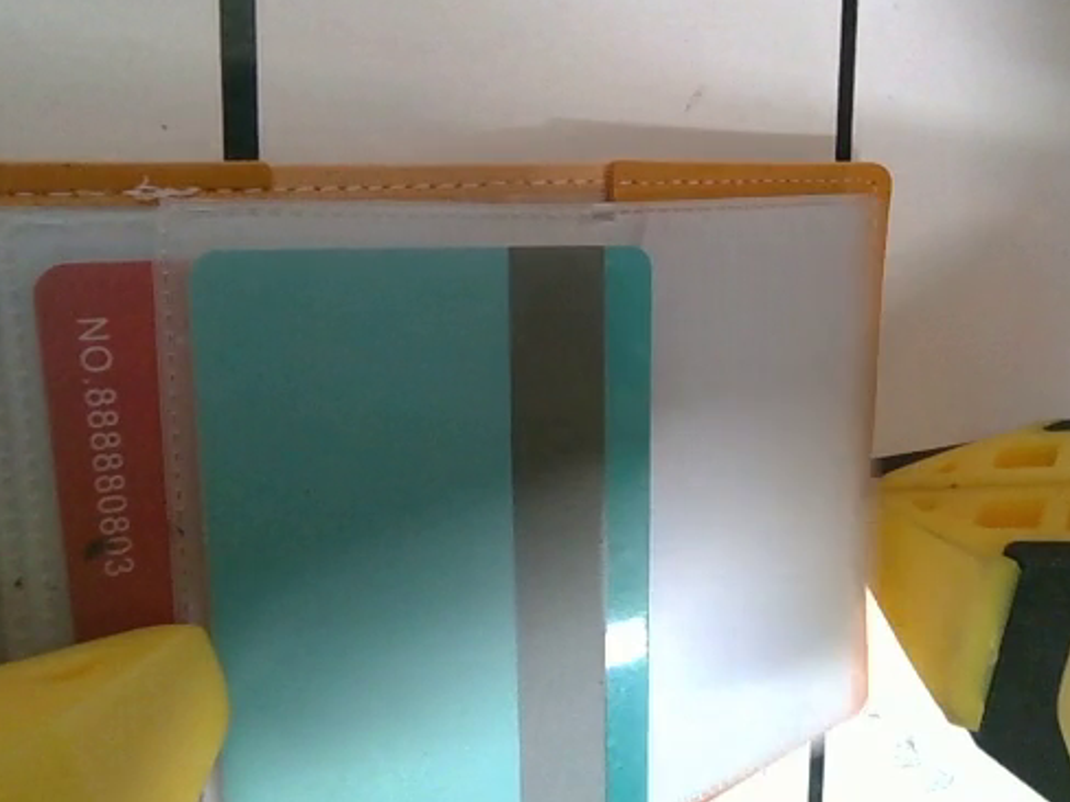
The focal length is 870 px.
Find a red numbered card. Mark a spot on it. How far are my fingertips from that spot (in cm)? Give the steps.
Where the fingertips would meet: at (640, 667), depth ≈ 9.4 cm
Red numbered card: at (106, 456), depth ≈ 8.5 cm
Forward = object depth - fingertip depth = 8.5 - 9.4 = -0.9 cm
Right of the fingertips ≈ -5.3 cm
Down from the fingertips ≈ -2.4 cm
Distance = √(forward² + right² + down²) = √((-0.9)² + (-5.3)² + (-2.4)²) = 5.9 cm
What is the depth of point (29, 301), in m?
0.081
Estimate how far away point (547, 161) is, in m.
0.122
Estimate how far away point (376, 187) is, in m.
0.108
